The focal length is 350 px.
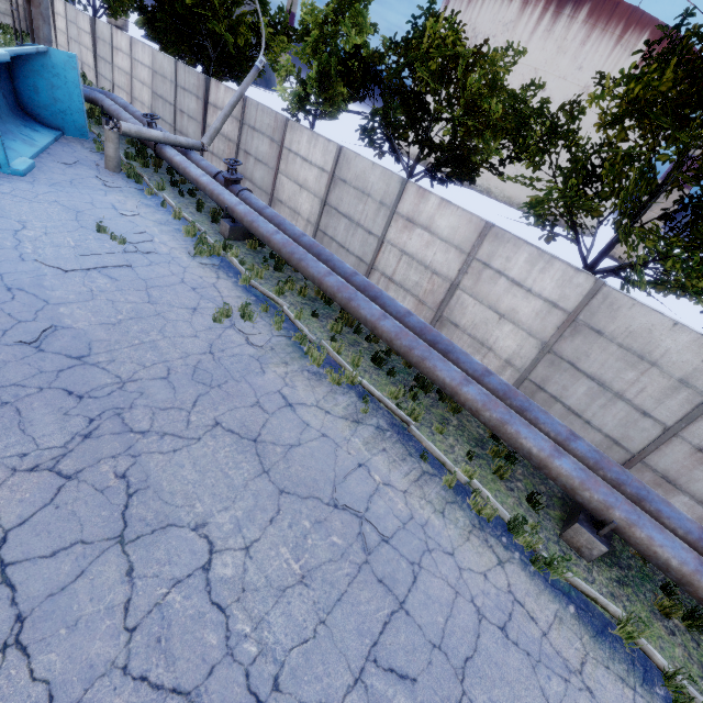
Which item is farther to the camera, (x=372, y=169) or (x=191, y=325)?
(x=372, y=169)

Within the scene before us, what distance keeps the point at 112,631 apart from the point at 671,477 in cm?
1014

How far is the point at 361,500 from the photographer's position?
221 inches

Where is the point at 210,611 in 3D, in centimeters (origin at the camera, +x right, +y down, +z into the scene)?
(-156, 288, 389)

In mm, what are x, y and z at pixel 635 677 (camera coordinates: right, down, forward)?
(3982, 4568, 4930)

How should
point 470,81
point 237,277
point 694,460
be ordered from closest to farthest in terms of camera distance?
point 694,460 < point 237,277 < point 470,81

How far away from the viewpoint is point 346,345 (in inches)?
360

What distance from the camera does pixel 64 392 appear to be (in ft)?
17.6

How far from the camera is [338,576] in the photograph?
464cm

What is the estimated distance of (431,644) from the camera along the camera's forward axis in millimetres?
4379

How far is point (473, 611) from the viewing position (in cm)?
488

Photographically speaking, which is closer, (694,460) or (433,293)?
(694,460)

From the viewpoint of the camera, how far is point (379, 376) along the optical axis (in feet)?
28.0

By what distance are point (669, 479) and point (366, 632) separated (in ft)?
24.7

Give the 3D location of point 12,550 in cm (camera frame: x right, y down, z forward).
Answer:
(-359, 211, 372)

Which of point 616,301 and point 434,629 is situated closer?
point 434,629

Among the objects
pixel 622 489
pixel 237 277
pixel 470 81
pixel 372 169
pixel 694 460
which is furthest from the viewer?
pixel 470 81

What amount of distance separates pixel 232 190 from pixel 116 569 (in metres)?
12.0

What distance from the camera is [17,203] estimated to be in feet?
29.7

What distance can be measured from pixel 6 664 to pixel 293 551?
9.12ft

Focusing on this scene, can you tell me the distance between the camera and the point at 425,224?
1015cm

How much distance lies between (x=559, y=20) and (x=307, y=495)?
81800 mm

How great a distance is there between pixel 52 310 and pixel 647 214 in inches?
2669
